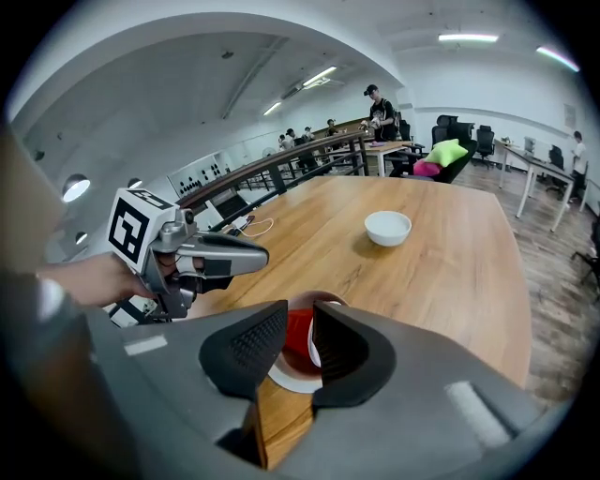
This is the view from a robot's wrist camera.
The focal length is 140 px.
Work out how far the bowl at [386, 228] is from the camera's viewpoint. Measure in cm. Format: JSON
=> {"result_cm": 30.1}
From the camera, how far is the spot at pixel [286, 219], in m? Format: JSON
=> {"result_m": 0.535}
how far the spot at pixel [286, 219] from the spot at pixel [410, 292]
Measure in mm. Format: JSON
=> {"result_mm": 445}
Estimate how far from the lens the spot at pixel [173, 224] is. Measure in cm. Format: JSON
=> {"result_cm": 13.7}
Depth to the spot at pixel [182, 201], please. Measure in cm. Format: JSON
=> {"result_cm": 58.6}
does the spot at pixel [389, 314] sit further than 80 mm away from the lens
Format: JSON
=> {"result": true}
